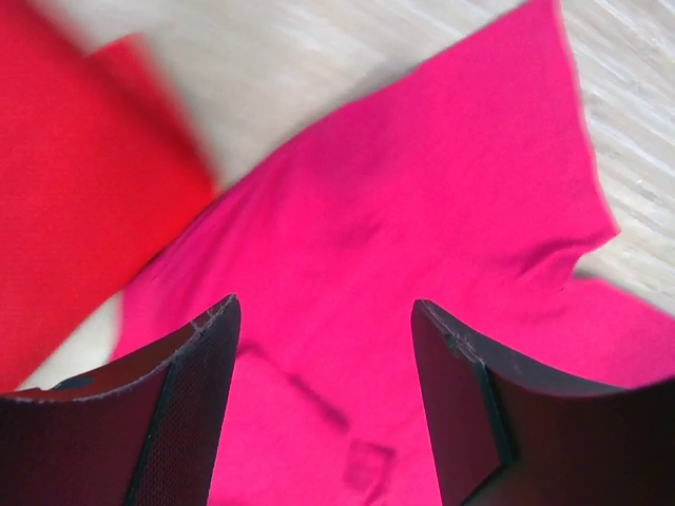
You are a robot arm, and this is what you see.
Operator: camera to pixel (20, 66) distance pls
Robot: It's 18.5 cm away.
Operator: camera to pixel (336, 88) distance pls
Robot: It's 23.9 cm away.
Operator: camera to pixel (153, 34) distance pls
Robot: It's 21.3 cm away.
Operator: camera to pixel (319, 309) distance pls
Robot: It's 26.5 cm away.
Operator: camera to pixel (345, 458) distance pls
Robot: It's 29.5 cm away.
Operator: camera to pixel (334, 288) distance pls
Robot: It's 26.5 cm away.
